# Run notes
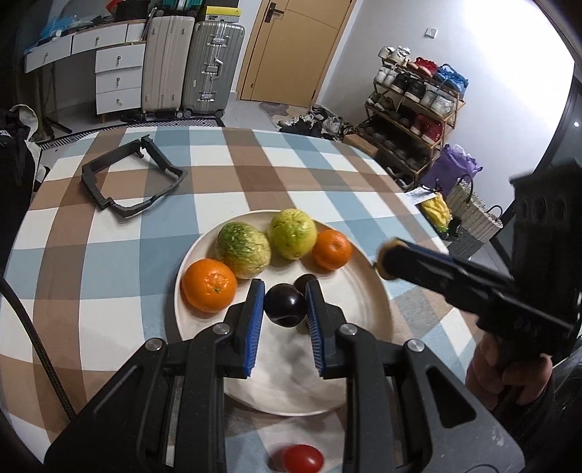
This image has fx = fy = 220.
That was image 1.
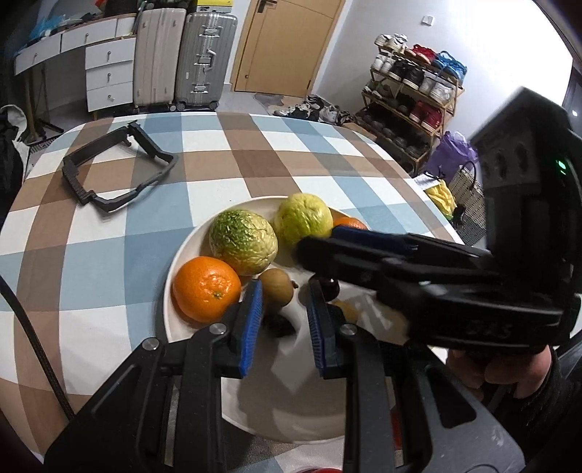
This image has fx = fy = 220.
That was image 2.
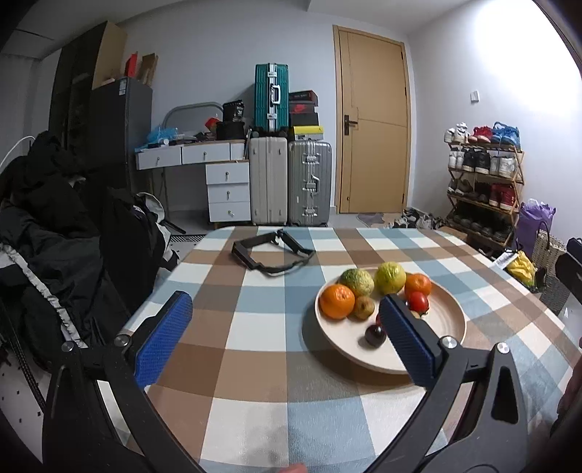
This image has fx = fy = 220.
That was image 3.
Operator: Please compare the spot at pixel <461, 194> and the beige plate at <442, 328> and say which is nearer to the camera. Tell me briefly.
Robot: Pretty sure it's the beige plate at <442, 328>.
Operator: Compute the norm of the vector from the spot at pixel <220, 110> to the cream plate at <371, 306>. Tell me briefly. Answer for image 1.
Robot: approx 167.4 cm
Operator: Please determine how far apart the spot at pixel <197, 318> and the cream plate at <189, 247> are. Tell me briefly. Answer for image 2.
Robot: Around 5.1 cm, point to point.
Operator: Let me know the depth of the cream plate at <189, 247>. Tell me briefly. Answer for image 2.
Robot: Looks like 14.4 cm.
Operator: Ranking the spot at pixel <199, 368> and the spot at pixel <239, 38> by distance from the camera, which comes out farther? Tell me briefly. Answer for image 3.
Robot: The spot at pixel <239, 38> is further.
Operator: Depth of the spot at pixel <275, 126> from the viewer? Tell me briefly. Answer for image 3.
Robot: Approximately 165.2 cm.
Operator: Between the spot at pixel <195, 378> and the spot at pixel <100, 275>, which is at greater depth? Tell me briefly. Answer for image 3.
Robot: The spot at pixel <100, 275> is deeper.
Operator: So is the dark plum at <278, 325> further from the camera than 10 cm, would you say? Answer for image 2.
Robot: yes
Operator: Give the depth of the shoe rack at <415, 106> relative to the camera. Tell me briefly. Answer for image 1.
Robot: 123.8 cm.
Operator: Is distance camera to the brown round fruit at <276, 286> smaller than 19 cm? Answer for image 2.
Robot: yes
